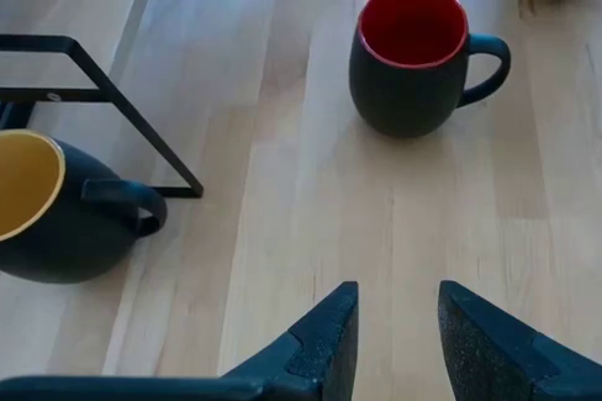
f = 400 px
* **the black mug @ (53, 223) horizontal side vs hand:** Left
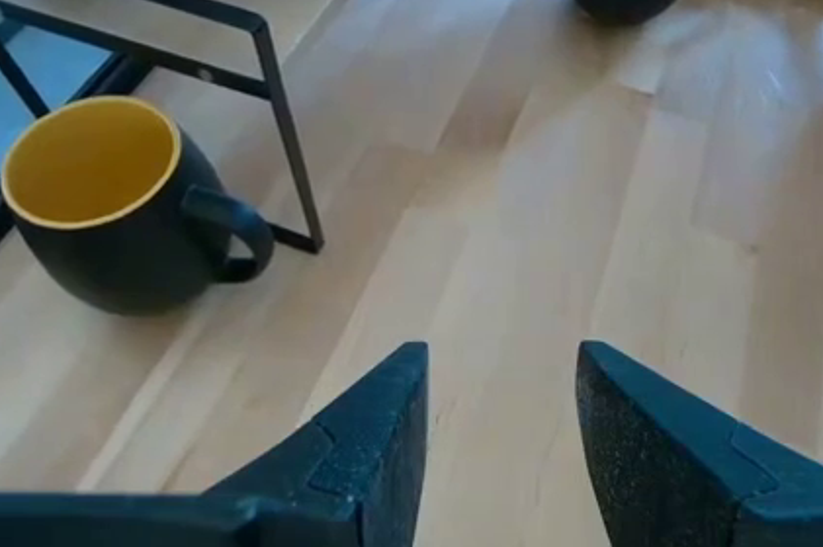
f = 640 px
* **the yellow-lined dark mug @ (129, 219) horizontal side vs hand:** Left
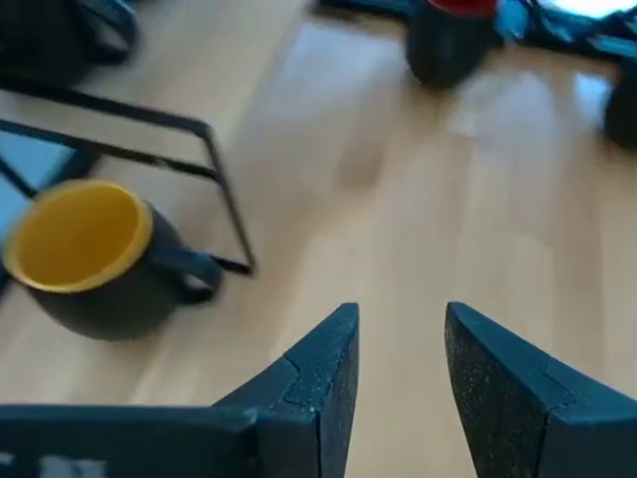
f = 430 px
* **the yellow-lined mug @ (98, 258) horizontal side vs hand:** Left
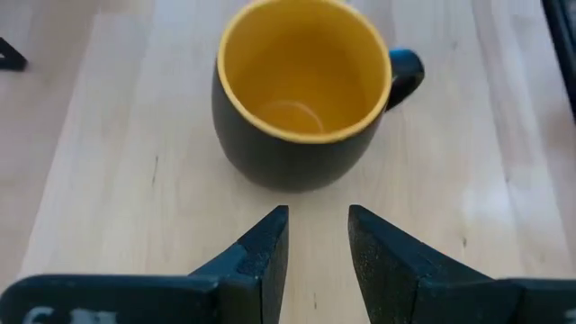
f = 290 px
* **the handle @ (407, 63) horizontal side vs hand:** Right
